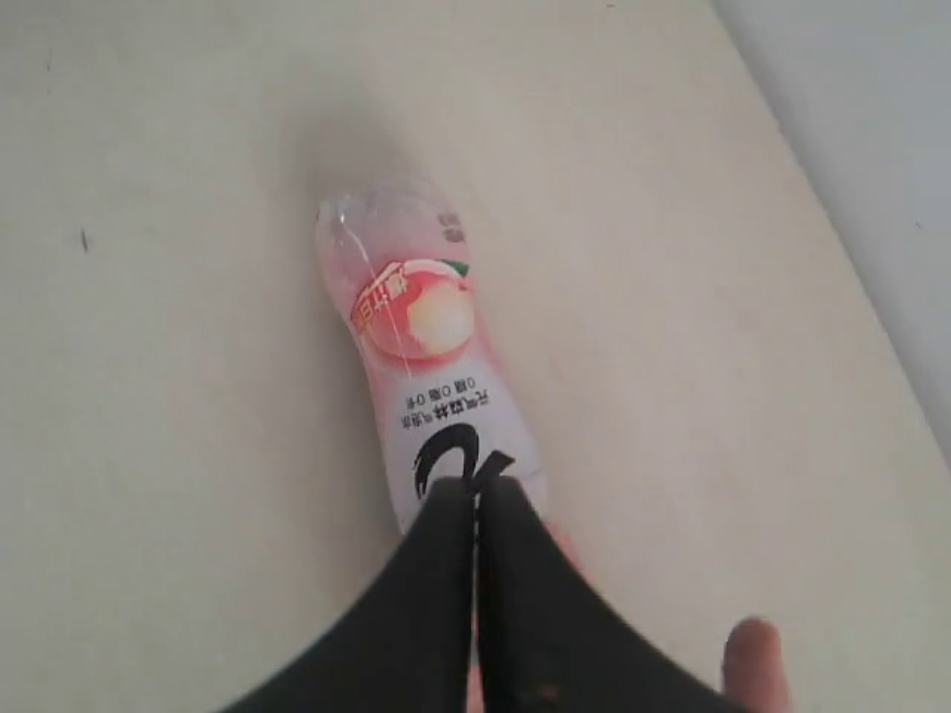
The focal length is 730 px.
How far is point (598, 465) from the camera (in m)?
0.377
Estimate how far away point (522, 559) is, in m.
0.089
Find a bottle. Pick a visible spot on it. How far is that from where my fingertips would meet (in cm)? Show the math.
Where the fingertips would meet: at (483, 531), depth ≈ 12.0 cm
Bottle: at (391, 241), depth ≈ 32.0 cm
Forward = object depth - fingertip depth = 32.0 - 12.0 = 20.0 cm
Right of the fingertips ≈ -3.7 cm
Down from the fingertips ≈ -7.1 cm
Distance = √(forward² + right² + down²) = √(20.0² + (-3.7)² + (-7.1)²) = 21.5 cm
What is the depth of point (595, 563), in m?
0.370
